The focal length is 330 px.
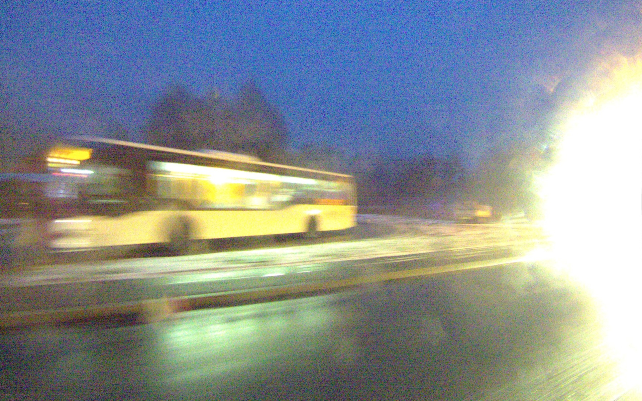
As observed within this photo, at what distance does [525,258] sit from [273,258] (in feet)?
22.5

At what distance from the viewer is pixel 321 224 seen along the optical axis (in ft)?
49.7

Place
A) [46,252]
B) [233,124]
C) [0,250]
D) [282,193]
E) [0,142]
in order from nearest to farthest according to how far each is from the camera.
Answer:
[46,252], [0,250], [282,193], [233,124], [0,142]

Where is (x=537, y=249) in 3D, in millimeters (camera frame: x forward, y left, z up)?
(9941, -6476, -1357)

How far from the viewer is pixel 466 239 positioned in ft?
37.2

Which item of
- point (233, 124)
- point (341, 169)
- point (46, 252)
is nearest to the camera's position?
point (46, 252)

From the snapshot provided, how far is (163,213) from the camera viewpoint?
31.1ft

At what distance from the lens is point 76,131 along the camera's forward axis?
321 inches

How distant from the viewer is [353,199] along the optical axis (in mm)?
16643

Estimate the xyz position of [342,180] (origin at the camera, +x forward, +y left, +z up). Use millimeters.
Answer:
(16201, -952, 1066)

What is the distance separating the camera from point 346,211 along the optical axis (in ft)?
54.3

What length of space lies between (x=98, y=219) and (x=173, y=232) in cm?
200

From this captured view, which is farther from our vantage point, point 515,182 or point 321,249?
point 515,182

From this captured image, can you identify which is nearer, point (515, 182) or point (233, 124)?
point (233, 124)

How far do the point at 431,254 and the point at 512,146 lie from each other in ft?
100

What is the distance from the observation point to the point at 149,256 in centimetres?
755

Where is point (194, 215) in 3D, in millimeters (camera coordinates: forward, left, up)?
(10256, 4011, -371)

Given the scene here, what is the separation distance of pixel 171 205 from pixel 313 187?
626 centimetres

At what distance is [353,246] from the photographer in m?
9.18

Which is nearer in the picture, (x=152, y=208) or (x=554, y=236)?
(x=152, y=208)

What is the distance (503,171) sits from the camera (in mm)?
33270

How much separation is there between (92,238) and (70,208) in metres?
0.85

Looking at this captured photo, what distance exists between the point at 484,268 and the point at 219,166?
28.0ft
